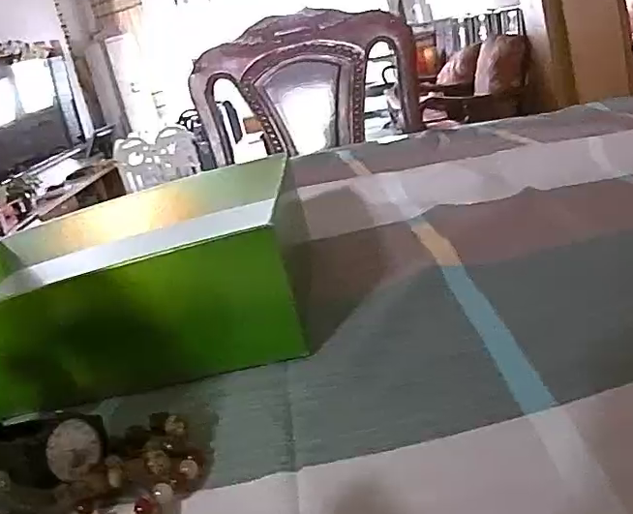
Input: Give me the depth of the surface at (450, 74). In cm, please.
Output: Looks like 334.6 cm.
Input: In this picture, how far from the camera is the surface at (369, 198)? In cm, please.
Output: It's about 52.7 cm away.
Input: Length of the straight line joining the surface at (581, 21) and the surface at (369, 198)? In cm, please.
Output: roughly 198.3 cm
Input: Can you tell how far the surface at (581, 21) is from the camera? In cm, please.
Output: 201.7 cm.
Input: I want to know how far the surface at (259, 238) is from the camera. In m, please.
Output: About 0.283 m.
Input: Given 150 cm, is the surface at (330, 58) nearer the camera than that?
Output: Yes
